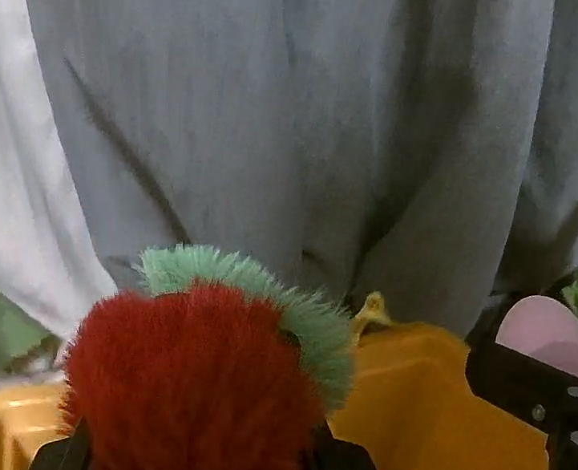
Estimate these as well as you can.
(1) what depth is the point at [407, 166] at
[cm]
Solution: ~33.3 cm
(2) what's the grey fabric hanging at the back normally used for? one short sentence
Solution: It looks like a curtain, normally used to block light or give privacy.
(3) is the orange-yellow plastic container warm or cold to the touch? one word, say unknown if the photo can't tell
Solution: Unknown
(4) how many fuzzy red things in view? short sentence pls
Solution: There is one fuzzy red thing in view.
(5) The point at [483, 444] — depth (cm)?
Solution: ~25.7 cm
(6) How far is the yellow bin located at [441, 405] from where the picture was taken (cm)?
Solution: ~29.2 cm
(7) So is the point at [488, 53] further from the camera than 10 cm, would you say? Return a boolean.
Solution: true
